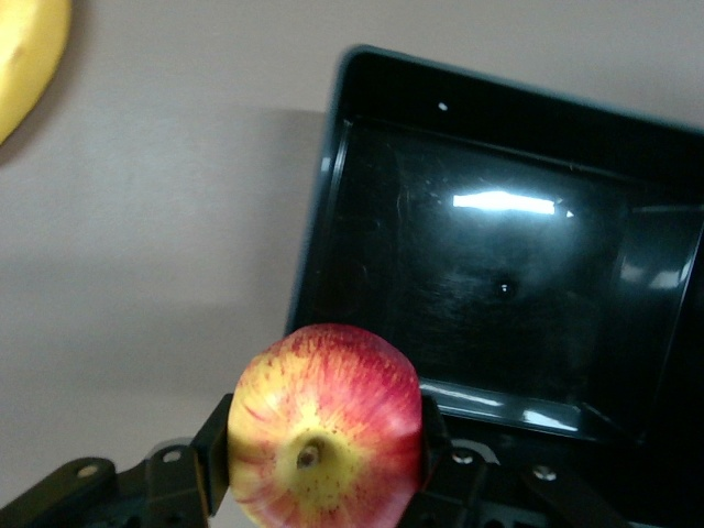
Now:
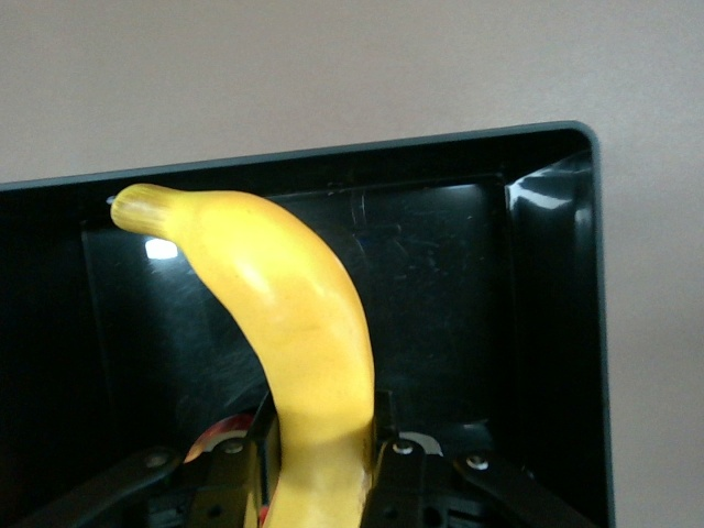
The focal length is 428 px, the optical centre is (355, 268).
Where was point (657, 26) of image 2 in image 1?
out of view
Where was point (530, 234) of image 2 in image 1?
out of view
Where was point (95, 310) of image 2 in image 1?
[333, 201]
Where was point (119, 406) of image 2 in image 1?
[322, 294]
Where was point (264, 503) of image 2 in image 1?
on the gripper
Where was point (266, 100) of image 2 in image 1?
[547, 72]
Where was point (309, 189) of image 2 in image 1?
[559, 158]
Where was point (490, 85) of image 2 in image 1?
out of view
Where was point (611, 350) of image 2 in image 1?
out of view
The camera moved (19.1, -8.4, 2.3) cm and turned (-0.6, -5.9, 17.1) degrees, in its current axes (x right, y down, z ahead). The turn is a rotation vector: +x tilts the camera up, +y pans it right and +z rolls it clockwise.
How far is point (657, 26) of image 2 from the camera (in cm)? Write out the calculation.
In image 1: out of view, so can't triangulate
Depth ~ 27.9 cm
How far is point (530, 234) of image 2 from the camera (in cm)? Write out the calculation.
In image 1: out of view, so can't triangulate
Depth ~ 26.9 cm
